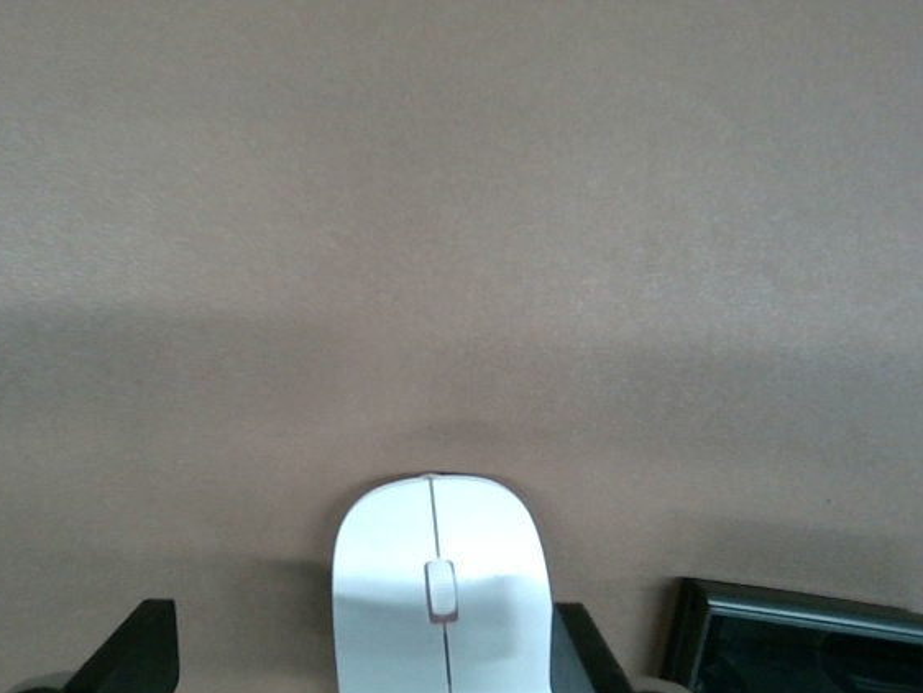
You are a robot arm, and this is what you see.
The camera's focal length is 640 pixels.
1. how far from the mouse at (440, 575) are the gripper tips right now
Roughly 0.027 m.
